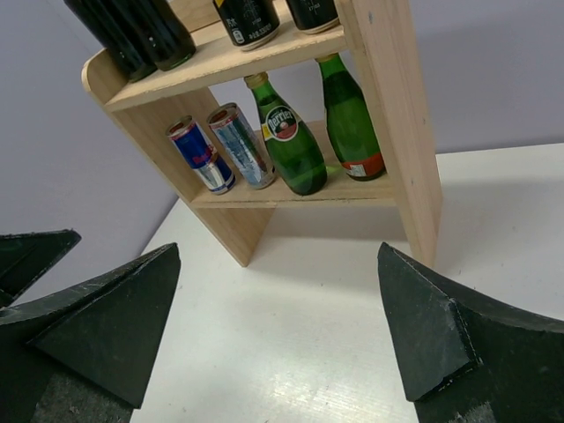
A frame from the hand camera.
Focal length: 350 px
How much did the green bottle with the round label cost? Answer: Can't tell from the photo
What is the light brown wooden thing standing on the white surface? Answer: A small wooden shelf unit
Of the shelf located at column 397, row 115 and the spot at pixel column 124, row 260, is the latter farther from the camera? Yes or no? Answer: yes
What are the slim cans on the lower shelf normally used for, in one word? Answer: Drinking
